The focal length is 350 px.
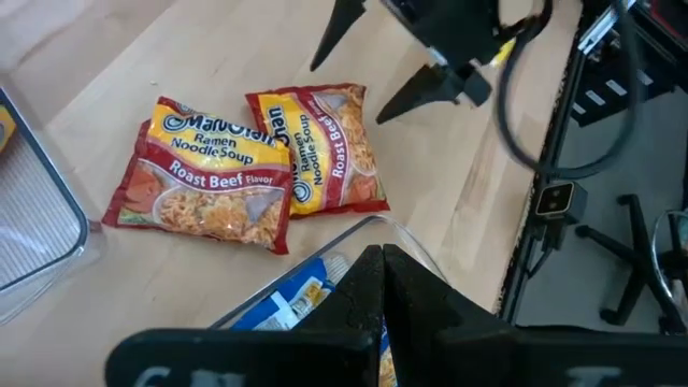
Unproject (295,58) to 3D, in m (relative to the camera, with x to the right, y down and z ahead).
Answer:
(-0.058, -0.153, 0.383)

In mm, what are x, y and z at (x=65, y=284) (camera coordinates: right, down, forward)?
(-218, 67, 265)

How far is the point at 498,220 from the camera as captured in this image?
435 millimetres

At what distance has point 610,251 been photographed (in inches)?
68.00

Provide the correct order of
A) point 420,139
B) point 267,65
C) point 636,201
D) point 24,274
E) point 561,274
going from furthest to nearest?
point 636,201 > point 561,274 > point 420,139 > point 267,65 > point 24,274

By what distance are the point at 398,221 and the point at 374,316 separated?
32.3 centimetres

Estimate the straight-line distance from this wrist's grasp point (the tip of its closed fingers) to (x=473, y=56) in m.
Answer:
0.202

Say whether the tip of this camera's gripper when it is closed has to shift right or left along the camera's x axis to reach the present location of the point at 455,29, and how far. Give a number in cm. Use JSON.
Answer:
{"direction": "right", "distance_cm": 6.5}

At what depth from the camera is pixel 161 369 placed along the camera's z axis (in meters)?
0.036

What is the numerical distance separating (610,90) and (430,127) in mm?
540

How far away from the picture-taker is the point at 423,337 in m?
0.065

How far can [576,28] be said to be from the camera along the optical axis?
0.592 meters

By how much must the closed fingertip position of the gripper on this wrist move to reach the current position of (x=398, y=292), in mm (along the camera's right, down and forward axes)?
(2, 3, -29)

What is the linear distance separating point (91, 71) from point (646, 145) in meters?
2.661

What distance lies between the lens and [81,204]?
11.05 inches

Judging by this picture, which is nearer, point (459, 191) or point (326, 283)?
point (326, 283)

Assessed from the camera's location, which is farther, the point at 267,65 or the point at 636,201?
the point at 636,201

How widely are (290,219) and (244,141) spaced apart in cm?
8.8

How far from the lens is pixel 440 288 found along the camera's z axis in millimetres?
75

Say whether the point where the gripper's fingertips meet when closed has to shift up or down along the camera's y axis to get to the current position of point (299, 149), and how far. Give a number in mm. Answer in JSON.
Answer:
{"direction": "up", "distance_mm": 62}

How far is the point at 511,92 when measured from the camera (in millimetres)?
496

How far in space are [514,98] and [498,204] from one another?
16.8cm

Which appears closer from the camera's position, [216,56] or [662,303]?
[216,56]

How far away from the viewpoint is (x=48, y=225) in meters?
0.270

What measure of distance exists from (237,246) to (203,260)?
0.099ft

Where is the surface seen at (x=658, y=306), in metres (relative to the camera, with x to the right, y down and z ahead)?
(1.622, 0.573, 1.793)

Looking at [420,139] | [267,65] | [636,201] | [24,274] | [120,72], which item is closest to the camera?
[24,274]
